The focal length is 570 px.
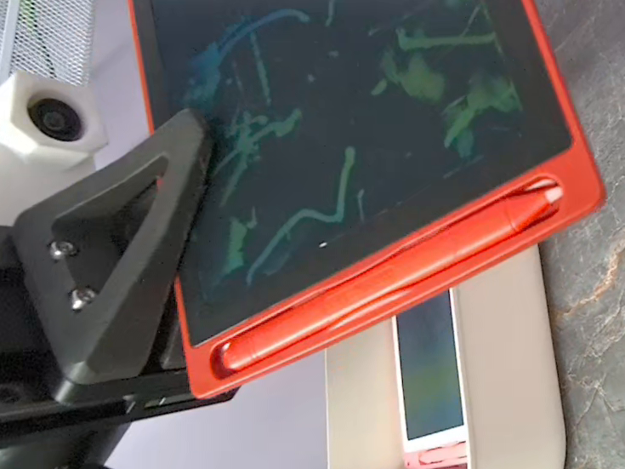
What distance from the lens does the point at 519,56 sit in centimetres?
12.6

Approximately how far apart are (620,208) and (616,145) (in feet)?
0.116

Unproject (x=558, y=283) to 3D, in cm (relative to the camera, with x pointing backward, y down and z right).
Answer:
(-34.6, 3.0, 15.7)

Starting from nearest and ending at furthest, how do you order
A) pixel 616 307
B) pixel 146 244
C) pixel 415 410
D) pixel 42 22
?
pixel 146 244 < pixel 616 307 < pixel 415 410 < pixel 42 22

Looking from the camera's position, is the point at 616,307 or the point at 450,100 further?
the point at 616,307

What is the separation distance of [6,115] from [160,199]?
92 millimetres

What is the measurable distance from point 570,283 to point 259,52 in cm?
24.0

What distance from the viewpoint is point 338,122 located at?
16.4 centimetres

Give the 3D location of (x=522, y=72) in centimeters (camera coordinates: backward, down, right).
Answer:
(-12.5, -3.5, 4.8)

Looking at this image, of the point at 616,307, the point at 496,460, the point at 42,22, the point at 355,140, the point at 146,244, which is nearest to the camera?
the point at 355,140

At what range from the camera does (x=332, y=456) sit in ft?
1.760

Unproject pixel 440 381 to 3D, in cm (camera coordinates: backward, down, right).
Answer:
(-46.3, 11.2, 10.4)

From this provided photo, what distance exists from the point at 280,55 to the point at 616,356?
0.770 ft

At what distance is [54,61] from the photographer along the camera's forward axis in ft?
2.271

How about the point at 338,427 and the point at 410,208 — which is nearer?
the point at 410,208

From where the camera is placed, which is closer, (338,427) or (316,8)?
(316,8)

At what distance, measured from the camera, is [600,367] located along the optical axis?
30.2 centimetres

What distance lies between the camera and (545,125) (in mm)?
120

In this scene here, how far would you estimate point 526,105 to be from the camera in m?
0.124

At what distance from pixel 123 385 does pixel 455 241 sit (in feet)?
0.414

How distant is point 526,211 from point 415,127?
0.123 feet

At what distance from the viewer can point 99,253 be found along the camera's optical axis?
0.217m

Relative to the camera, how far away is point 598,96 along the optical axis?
1.025ft
